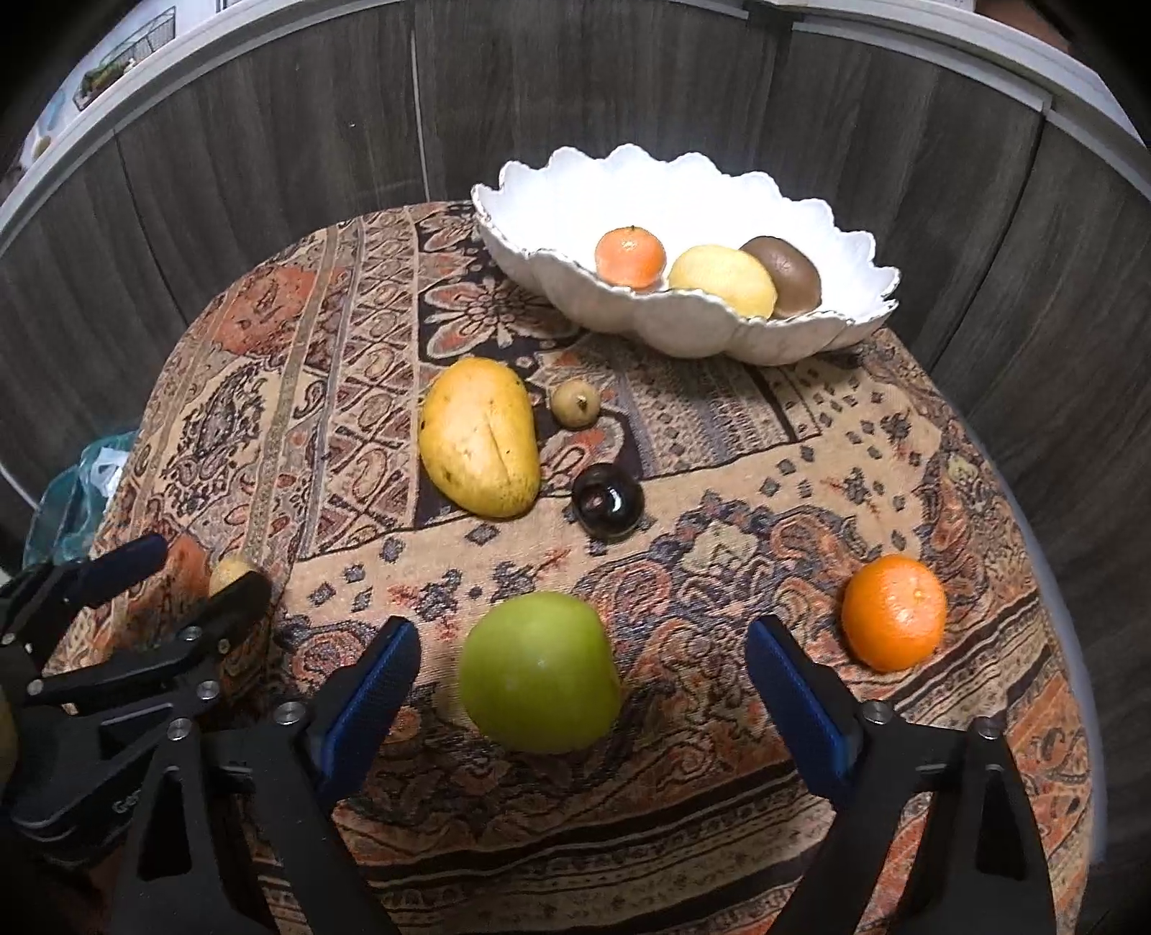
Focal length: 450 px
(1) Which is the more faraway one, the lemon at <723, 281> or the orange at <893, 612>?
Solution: The lemon
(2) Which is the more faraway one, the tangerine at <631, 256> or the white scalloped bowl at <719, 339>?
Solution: The tangerine
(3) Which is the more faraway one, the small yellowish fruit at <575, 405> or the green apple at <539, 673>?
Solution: The small yellowish fruit
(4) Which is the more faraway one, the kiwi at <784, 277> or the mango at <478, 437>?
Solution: The kiwi
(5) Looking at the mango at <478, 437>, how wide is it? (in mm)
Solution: 48 millimetres
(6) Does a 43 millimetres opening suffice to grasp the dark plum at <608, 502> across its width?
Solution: Yes
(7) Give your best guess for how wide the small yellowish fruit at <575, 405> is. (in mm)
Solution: 23 millimetres
